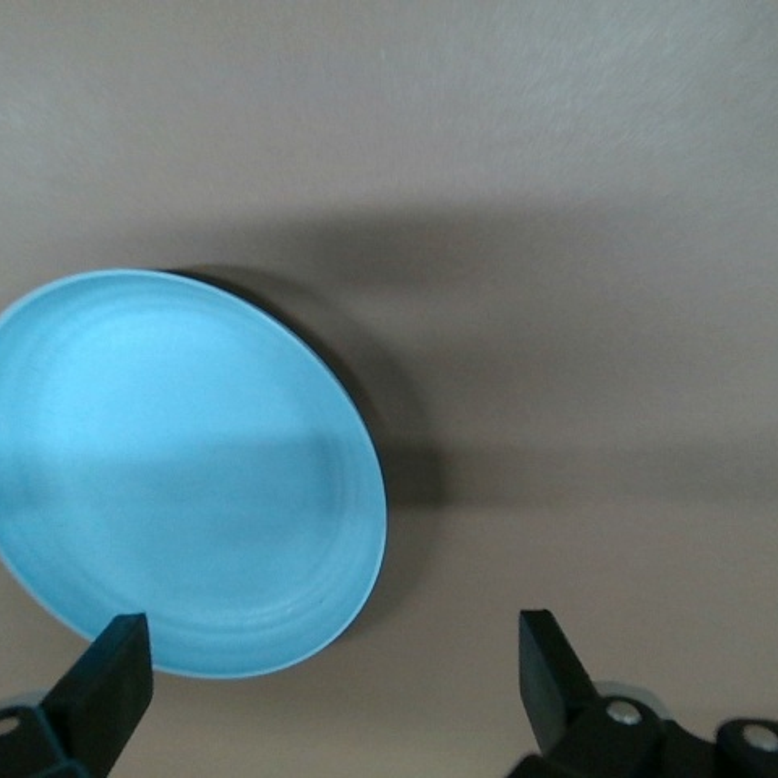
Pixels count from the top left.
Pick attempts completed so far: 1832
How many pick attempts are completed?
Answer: 1832 pick attempts have been completed.
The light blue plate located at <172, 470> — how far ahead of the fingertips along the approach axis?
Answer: Approximately 133 mm
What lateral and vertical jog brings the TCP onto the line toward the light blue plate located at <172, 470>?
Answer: Left: 85 mm, up: 7 mm
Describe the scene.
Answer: A light blue plate sits at the left on a plain greyish-beige surface, with shadows falling to its right. Two black gripper fingers reach in from the bottom corners, and the left one overlaps the plate's lower edge.
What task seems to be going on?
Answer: Possibly reaching for a plate.
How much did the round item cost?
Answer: Can't tell from the photo.
